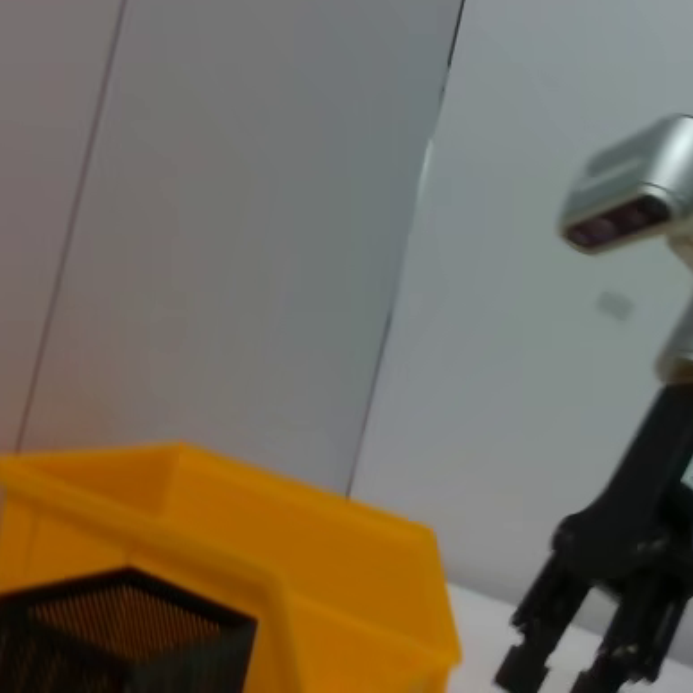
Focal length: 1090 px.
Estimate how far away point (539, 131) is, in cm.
94.6
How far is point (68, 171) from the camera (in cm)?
58.3
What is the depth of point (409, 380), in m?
0.961
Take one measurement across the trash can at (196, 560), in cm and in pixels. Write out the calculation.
Actual size ≈ 24.5 cm
Endpoints: (6, 497), (459, 648)
Apparent size = √((459 - 6)² + (648 - 497)²) = 478 px
